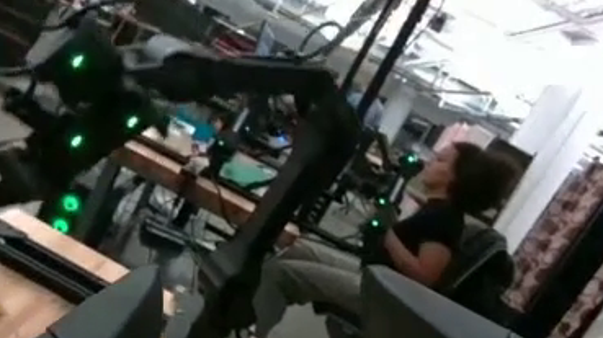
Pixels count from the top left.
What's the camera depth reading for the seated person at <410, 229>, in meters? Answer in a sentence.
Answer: I'd say 2.1m.
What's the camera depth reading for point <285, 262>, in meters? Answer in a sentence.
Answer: I'd say 2.4m.
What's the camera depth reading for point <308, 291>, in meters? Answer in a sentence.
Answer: I'd say 2.3m.
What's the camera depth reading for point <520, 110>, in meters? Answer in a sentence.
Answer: I'd say 5.0m.
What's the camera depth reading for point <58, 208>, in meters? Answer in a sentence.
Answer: I'd say 2.2m.
